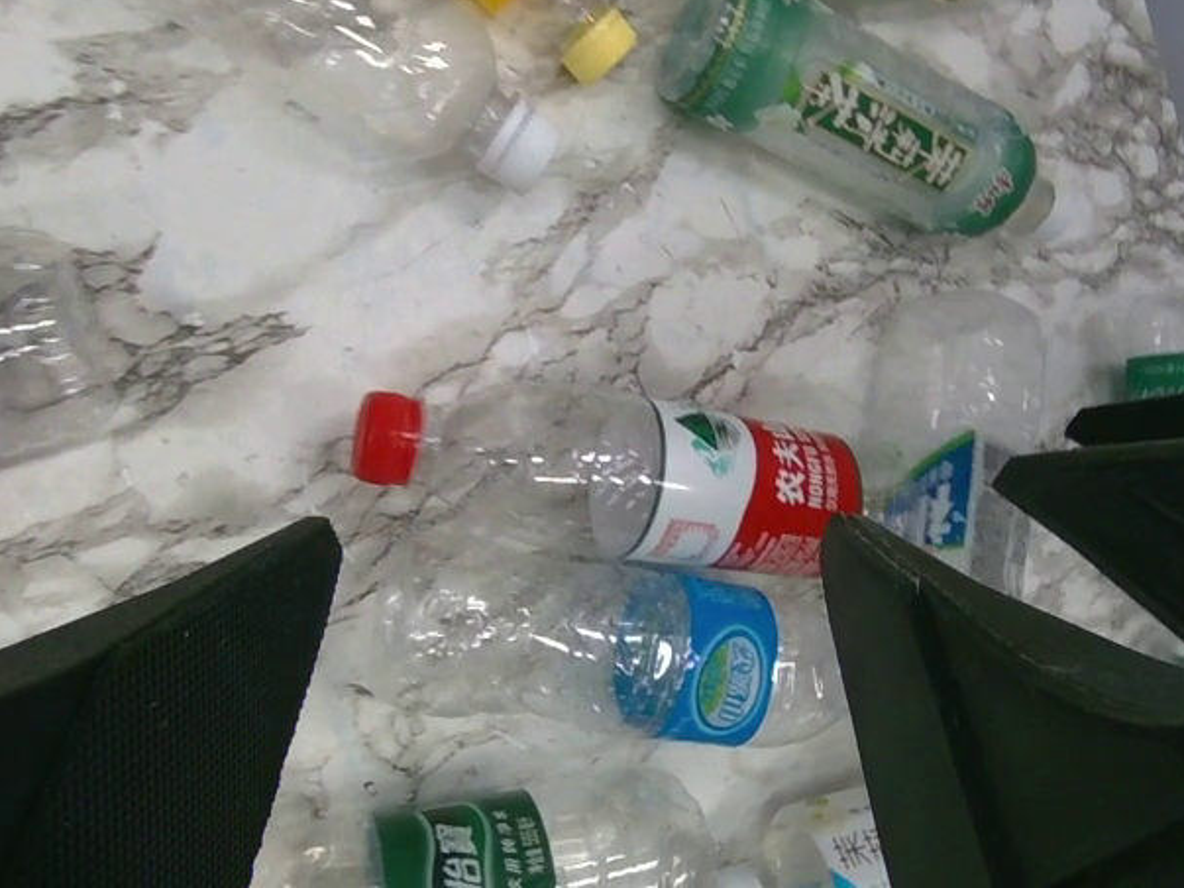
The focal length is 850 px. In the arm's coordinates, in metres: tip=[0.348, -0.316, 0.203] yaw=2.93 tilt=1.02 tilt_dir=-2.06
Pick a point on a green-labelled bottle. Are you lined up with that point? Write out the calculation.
Green-labelled bottle: at (919, 152)
Spot straight below the gripper: (391, 516)
Error right in the picture ≈ 0.214 m
Error up in the picture ≈ 0.157 m
Picture right, in the arm's axes = (cos(yaw), sin(yaw)) = (cos(2.93), sin(2.93)) = (-0.978, 0.210)
Picture up, in the arm's axes = (-sin(yaw), cos(yaw)) = (-0.210, -0.978)
Move = error right · picture right + error up · picture up = 0.214 · (-0.978, 0.210) + 0.157 · (-0.210, -0.978) = (-0.242, -0.109) m
Target = tip + move = (0.348, -0.316) + (-0.242, -0.109) = (0.106, -0.425) m
Length of the move = √((-0.242)² + (-0.109)²) = 0.265 m
Lined up (within 0.02 m)? 0.265 ≥ 0.02, so no
